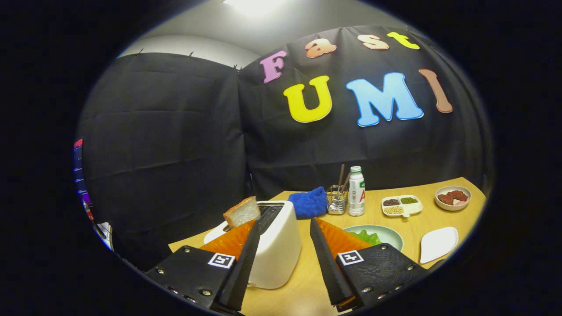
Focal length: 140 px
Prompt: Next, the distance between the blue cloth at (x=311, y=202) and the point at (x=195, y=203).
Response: As the crow flies, the blue cloth at (x=311, y=202) to the point at (x=195, y=203) is 72.7 centimeters.

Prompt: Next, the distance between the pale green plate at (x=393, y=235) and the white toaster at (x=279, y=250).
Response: As the crow flies, the pale green plate at (x=393, y=235) to the white toaster at (x=279, y=250) is 29.3 centimeters.

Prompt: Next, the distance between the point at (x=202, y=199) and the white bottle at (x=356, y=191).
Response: As the crow flies, the point at (x=202, y=199) to the white bottle at (x=356, y=191) is 88.6 centimeters.

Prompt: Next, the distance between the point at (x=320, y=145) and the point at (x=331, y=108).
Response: As the crow flies, the point at (x=320, y=145) to the point at (x=331, y=108) is 24.7 centimeters.

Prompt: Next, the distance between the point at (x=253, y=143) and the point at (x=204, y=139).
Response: As the crow flies, the point at (x=253, y=143) to the point at (x=204, y=139) is 37.4 centimeters.

